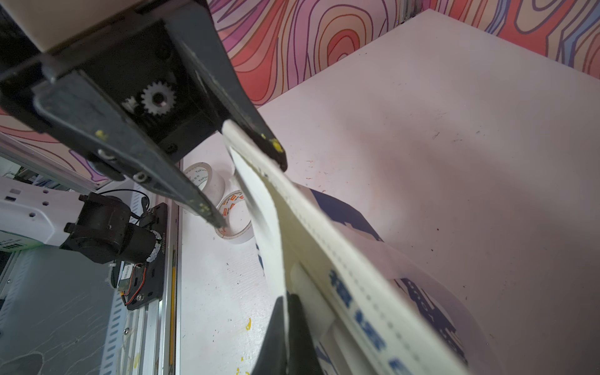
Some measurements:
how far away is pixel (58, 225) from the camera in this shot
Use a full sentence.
The scene depth at pixel (58, 225) is 29.9 centimeters.

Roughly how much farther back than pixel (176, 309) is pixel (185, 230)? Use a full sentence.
Along the viewing axis, pixel (185, 230) lies beyond pixel (176, 309) by 8.1 centimeters.

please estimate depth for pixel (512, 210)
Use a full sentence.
Relative to the camera, pixel (512, 210) sits at a depth of 26.1 centimeters.

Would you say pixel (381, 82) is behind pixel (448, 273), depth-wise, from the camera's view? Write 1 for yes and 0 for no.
1

